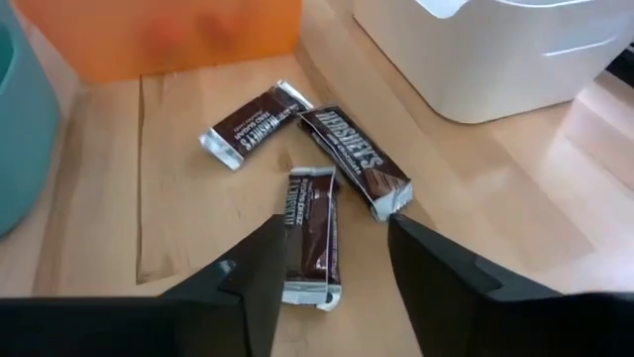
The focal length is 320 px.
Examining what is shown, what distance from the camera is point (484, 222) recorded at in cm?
16.9

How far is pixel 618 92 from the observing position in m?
0.243

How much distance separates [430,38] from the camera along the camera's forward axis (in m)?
0.200

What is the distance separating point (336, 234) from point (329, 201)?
0.68 inches

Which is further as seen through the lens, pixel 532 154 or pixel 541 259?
pixel 532 154

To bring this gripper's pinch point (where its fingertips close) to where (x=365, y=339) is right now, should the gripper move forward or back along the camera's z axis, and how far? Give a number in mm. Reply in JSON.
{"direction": "forward", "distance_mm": 23}

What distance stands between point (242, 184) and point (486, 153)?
0.495 ft

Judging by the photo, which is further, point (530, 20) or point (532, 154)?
point (532, 154)

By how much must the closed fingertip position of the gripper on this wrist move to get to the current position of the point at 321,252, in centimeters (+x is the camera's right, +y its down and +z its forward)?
(-0.8, 1.6, 3.5)

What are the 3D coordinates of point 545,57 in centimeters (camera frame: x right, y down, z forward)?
(12.7, -6.6, 17.7)

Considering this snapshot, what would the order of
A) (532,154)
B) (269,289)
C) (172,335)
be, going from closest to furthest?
(172,335) → (269,289) → (532,154)

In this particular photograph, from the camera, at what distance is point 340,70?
0.251 m

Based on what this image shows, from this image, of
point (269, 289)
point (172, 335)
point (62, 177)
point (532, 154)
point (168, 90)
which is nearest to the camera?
point (172, 335)

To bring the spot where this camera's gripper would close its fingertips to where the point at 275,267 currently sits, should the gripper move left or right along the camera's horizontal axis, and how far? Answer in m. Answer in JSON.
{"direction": "left", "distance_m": 0.021}

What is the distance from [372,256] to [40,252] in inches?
6.25

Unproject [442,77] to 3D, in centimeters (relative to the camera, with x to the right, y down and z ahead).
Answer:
(8.0, -6.2, 20.1)

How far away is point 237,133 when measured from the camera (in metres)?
0.187

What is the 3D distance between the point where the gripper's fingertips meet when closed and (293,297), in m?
0.045

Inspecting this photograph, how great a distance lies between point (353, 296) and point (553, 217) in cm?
11.9

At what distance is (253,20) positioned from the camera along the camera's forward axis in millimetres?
229

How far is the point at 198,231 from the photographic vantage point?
0.528ft

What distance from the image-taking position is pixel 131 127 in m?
0.206

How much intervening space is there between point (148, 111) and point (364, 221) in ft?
0.528

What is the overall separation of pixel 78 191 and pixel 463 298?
193mm

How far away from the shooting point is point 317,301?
0.133 meters

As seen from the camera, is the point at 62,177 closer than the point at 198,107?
Yes

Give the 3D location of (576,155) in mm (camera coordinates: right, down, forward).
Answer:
(164, -13, 201)
